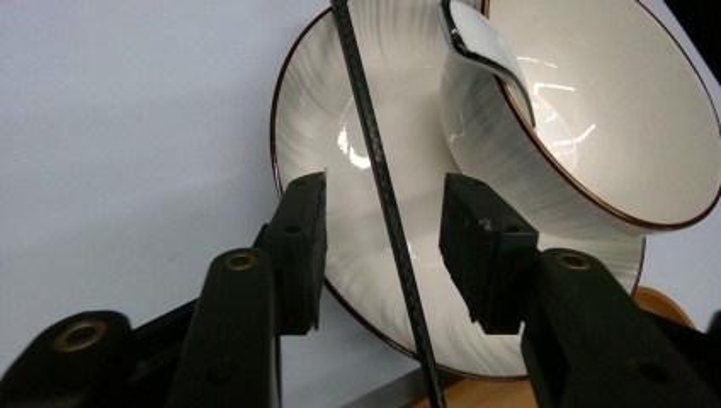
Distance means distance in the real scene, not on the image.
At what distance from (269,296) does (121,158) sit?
11.5cm

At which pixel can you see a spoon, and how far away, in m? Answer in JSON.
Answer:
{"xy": [485, 51], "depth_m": 0.091}

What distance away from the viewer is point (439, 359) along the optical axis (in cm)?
12.6

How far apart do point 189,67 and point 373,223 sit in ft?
0.350

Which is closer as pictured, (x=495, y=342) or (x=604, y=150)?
(x=495, y=342)

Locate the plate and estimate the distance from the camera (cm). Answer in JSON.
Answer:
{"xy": [315, 109], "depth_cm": 15.5}

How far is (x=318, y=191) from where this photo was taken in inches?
3.69

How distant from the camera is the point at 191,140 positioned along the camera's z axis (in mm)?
153

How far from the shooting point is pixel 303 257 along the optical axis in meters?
0.074

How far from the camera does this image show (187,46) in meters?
0.165

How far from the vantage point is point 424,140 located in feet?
0.588

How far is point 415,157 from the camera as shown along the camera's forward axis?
0.570 feet

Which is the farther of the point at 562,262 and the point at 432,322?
the point at 432,322

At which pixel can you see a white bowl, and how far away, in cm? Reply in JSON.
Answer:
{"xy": [613, 128], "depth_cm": 16.7}

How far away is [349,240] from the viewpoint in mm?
144

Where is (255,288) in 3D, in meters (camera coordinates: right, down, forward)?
(-0.018, 0.015, 0.065)

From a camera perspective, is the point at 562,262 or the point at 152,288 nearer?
the point at 562,262

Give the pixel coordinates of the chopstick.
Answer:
(357,77)

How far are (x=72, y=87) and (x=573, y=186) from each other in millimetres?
185

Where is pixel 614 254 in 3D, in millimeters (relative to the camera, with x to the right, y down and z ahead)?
(118, 23, 170)
